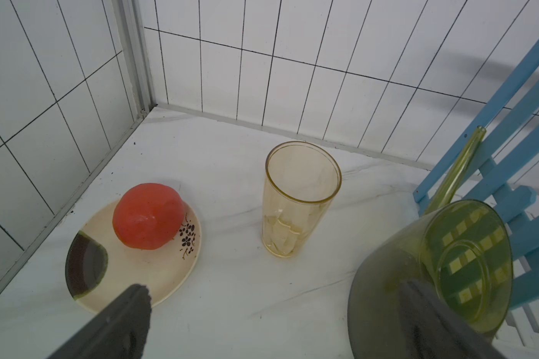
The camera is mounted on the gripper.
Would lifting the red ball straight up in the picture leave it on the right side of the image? no
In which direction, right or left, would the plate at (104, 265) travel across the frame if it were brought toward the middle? right
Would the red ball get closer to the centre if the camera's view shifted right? no
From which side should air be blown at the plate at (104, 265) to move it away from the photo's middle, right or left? right
